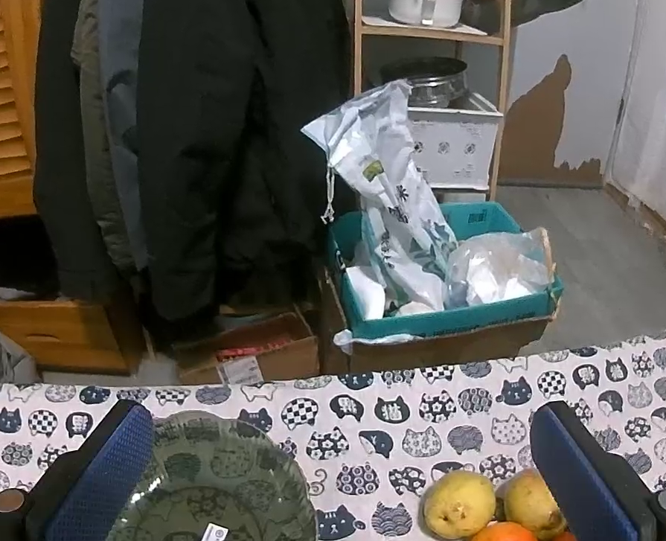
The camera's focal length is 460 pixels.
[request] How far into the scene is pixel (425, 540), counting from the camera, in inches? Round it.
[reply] 14
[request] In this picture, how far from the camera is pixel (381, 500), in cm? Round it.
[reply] 38
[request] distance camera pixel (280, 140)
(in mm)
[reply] 642
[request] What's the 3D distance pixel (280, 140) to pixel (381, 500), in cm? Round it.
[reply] 49
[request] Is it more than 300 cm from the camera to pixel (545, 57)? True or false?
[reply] False
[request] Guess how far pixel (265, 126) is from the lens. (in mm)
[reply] 637
